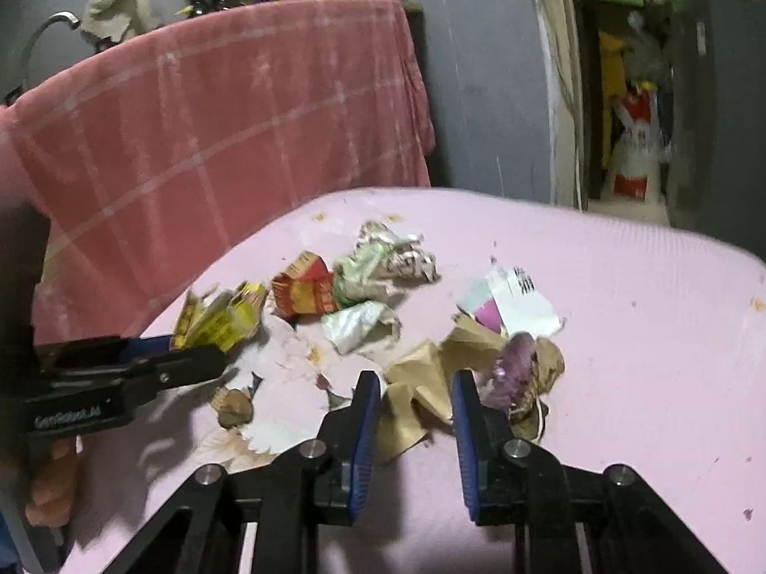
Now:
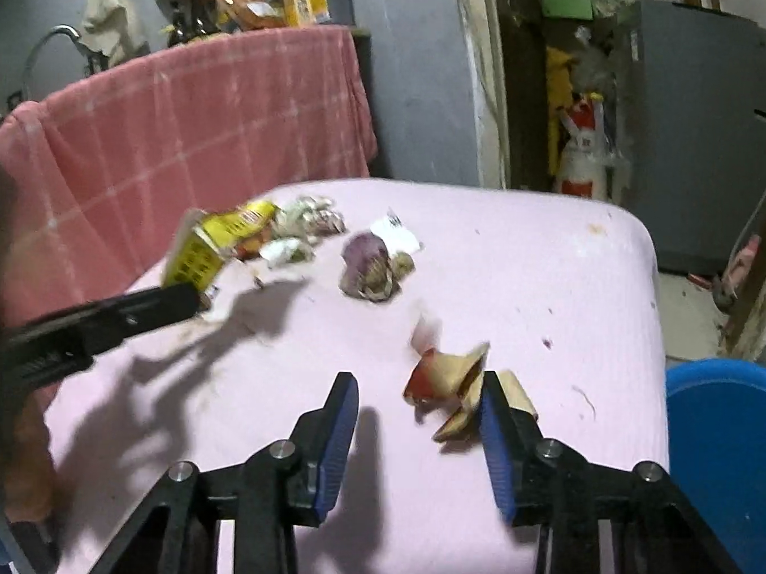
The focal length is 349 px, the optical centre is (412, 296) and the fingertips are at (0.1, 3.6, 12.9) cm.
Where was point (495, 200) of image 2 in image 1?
[630, 241]
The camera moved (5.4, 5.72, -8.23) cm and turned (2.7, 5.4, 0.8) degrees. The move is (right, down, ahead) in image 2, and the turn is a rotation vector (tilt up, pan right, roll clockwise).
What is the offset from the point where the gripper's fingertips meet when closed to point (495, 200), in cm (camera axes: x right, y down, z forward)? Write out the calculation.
Same point in image 1: (630, 241)
Lens distortion: too large to triangulate
Depth ≈ 30.3 cm
Right of the camera ≈ 7.6 cm
Down from the camera ≈ -8.7 cm
Offset = (right, down, depth) - fingertips = (7.6, -8.7, 30.3) - (0.1, 3.6, 12.9) = (7.5, -12.3, 17.4) cm
Between the fingers? no
